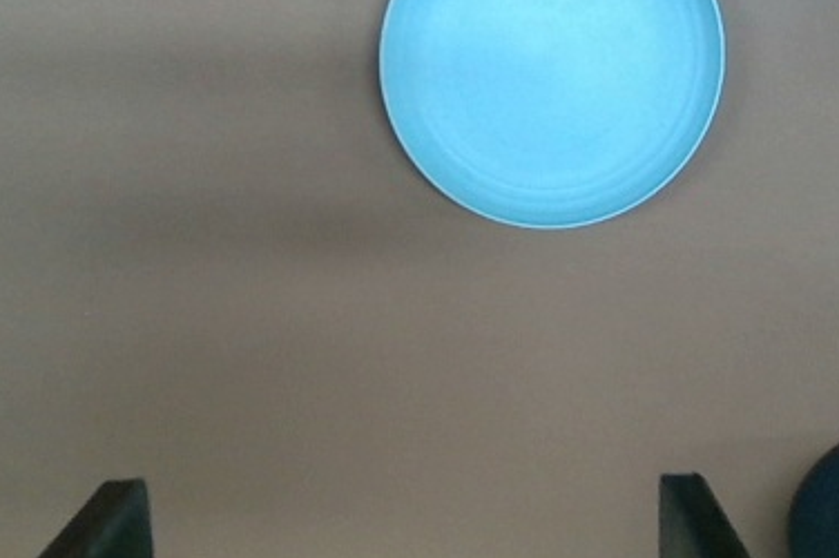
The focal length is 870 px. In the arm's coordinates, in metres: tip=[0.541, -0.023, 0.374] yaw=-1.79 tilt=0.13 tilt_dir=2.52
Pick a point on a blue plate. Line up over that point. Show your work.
Blue plate: at (552, 36)
Where the gripper would land: (471, 128)
Error right in the image ≈ 0.048 m
Error up in the image ≈ 0.056 m
Image right, in the arm's axes = (cos(yaw), sin(yaw)) = (cos(-1.79), sin(-1.79)) = (-0.217, -0.976)
Image up, in the arm's axes = (-sin(yaw), cos(yaw)) = (0.976, -0.217)
Move = error right * image right + error up * image up = 0.048 * (-0.217, -0.976) + 0.056 * (0.976, -0.217) = (0.044, -0.059) m
New position = tip + move = (0.541, -0.023) + (0.044, -0.059) = (0.585, -0.082) m
Distance to move = sqrt(0.044^2 + (-0.059)^2) = 0.074 m
Already lined up (within 0.02 m)? 0.074 >= 0.02, so no
